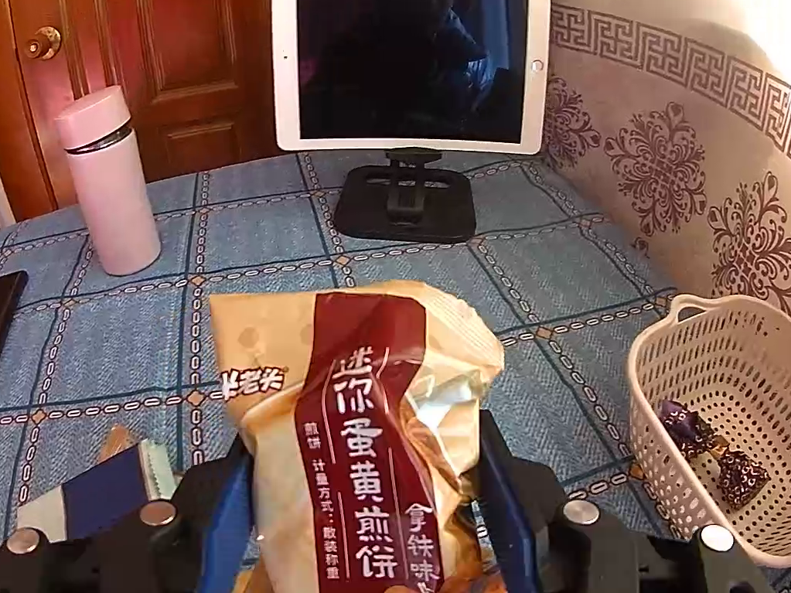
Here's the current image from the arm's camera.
The image puts the egg-crisp bag at a depth of 9.7 cm.
The longest measurement of the black stand at x=410, y=202 is around 13.9 cm.
